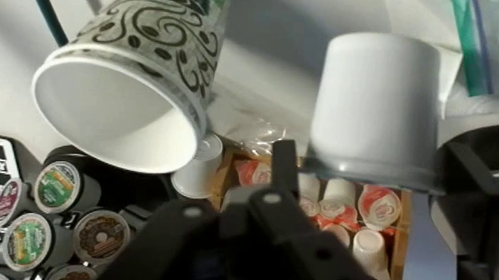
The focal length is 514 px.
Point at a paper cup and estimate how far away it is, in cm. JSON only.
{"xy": [158, 26], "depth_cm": 26.0}
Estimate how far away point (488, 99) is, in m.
0.348
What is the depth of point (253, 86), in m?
0.408
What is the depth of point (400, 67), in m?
0.156
